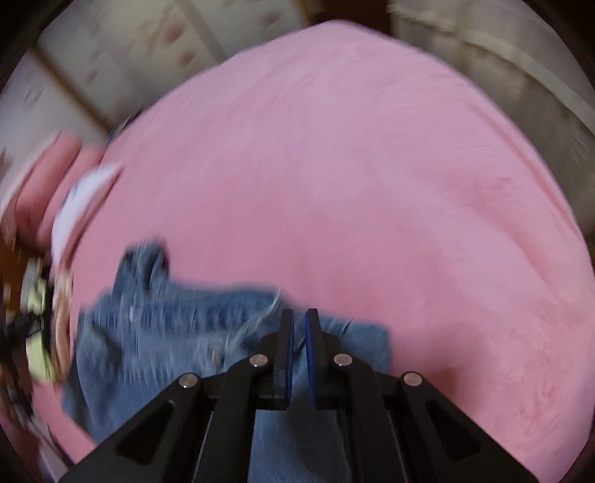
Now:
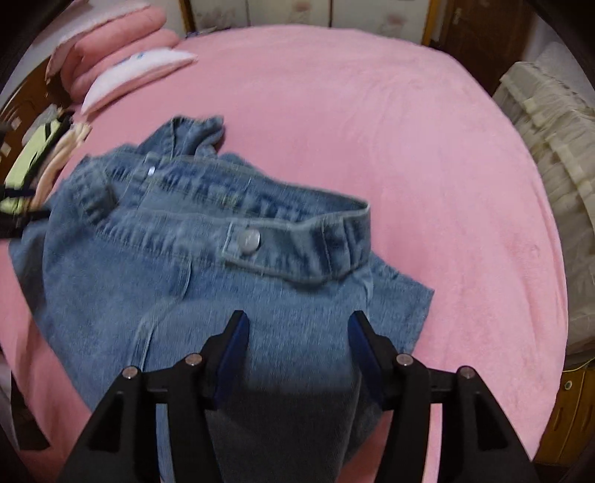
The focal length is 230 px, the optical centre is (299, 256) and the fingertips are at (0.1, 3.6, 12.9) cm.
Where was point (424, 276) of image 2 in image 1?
[376, 315]
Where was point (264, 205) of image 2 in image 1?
[215, 316]
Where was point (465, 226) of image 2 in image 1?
[408, 224]
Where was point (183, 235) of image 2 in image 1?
[176, 361]
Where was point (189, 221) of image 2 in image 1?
[174, 349]
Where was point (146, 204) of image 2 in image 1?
[141, 346]
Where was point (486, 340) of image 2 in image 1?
[476, 335]
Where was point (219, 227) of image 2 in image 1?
[194, 349]
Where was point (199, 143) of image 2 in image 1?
[151, 271]
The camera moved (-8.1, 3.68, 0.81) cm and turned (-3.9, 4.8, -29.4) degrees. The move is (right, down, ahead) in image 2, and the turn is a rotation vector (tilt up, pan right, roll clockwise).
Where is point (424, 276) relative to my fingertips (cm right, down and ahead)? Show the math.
In image 1: (376, 315)
Lens distortion: too large to triangulate
Depth ≈ 16.5 cm
Right of the camera ≈ 10.0 cm
Down from the camera ≈ 1.7 cm
From the fingertips = (right, down, depth) - fingertips = (10.0, 1.7, 16.5) - (0.1, 3.6, 12.9) = (9.9, -1.9, 3.6) cm
Between the fingers? no
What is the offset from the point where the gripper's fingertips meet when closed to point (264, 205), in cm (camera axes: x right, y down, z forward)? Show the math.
In image 1: (215, 316)
Lens distortion: too large to triangulate
Depth ≈ 17.8 cm
Right of the camera = (x - centre x) × depth / focal length = (264 - 299) × 17.8 / 230 = -2.7 cm
Down from the camera = (y - centre y) × depth / focal length = (205 - 256) × 17.8 / 230 = -3.9 cm
From the fingertips = (right, down, depth) - fingertips = (-2.7, -3.9, 17.8) - (0.1, 3.6, 12.9) = (-2.8, -7.5, 4.9) cm
Between the fingers? no
